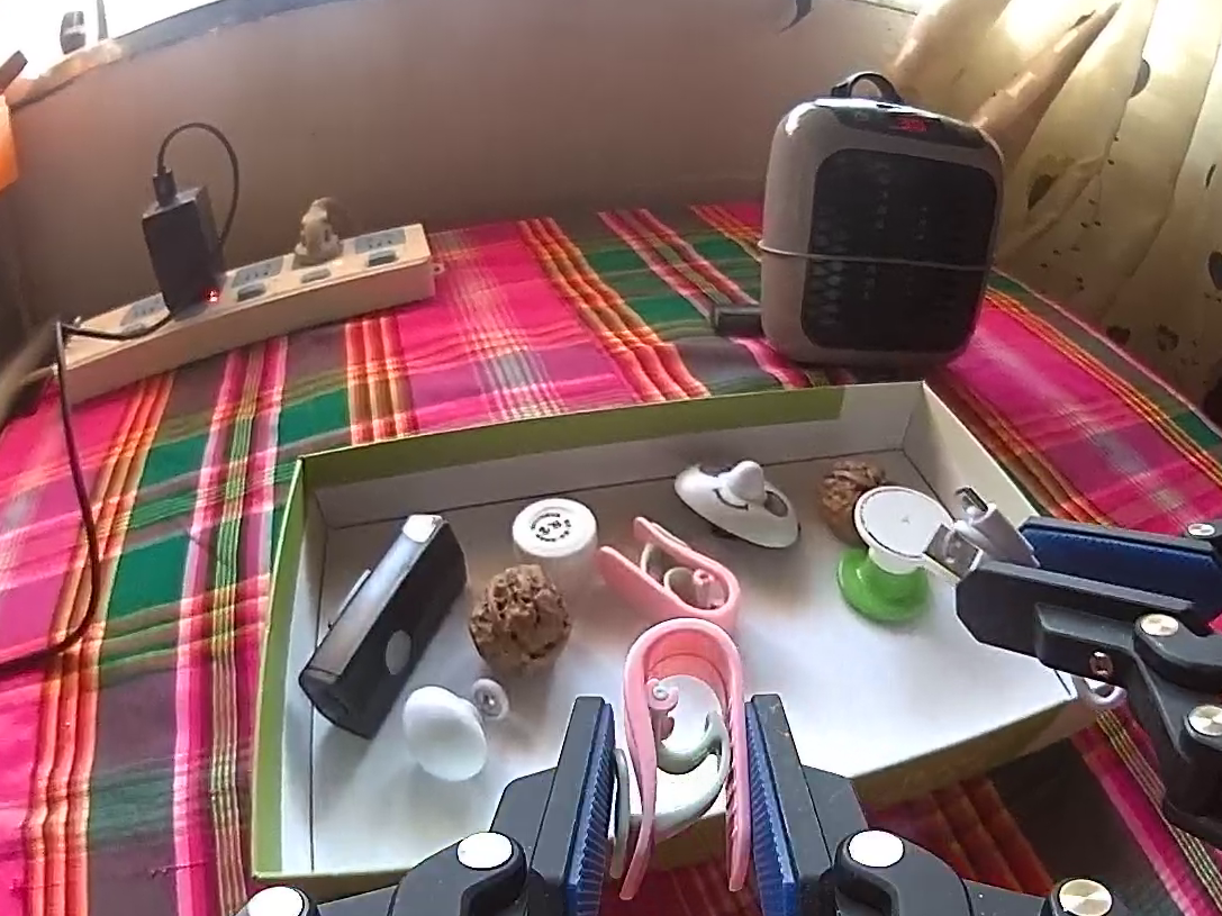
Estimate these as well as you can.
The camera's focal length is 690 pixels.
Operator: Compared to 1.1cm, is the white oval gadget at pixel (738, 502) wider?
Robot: Yes.
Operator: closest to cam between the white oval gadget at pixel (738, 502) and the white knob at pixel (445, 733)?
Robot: The white knob, it seems.
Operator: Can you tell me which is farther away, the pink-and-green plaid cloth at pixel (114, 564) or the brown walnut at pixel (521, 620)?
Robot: The pink-and-green plaid cloth is further away.
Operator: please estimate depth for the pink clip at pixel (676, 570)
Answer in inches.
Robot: I'd say 8.4in.
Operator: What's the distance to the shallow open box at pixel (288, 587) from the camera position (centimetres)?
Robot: The depth is 18.0cm.
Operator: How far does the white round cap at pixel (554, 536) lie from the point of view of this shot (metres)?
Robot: It's about 0.213m away.
